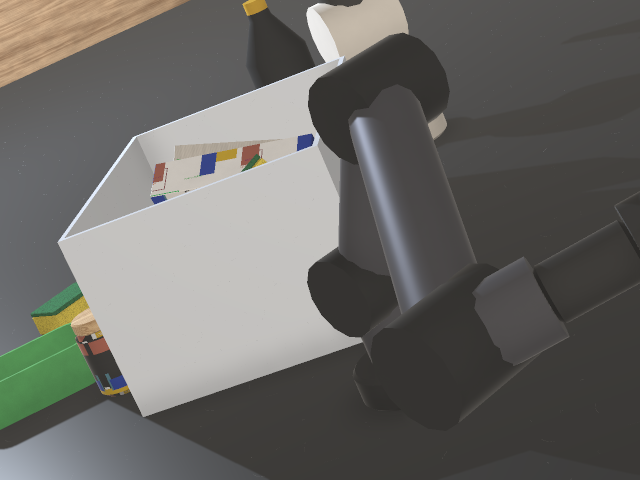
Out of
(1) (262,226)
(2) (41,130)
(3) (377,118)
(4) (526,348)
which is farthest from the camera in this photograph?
(2) (41,130)

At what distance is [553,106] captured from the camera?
2.135 m

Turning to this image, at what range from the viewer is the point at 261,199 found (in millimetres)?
1556

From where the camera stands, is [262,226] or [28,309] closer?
[262,226]

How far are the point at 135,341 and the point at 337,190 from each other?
11.07 inches

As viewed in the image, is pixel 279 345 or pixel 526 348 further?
pixel 279 345

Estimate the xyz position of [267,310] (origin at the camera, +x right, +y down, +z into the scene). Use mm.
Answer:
(-56, 75, 1599)

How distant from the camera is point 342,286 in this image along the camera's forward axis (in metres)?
1.376

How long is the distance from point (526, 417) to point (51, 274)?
4.121 feet

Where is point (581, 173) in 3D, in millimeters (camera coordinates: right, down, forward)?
(318, -81, 1822)

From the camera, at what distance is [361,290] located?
1359 mm

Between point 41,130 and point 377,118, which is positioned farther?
point 41,130

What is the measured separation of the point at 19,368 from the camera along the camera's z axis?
189.8 centimetres

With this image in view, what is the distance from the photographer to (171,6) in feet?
16.300

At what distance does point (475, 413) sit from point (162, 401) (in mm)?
439

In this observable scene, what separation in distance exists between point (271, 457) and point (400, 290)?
407 mm

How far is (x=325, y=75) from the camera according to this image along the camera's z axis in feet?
4.088

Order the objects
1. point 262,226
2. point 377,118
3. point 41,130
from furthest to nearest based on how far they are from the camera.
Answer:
1. point 41,130
2. point 262,226
3. point 377,118

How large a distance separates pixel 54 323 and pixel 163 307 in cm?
49.9

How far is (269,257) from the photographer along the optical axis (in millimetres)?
1578

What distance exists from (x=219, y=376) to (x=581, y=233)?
0.425 m

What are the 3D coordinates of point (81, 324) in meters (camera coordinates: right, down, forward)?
(-0.274, 0.097, 1.721)

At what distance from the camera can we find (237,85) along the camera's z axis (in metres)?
3.245
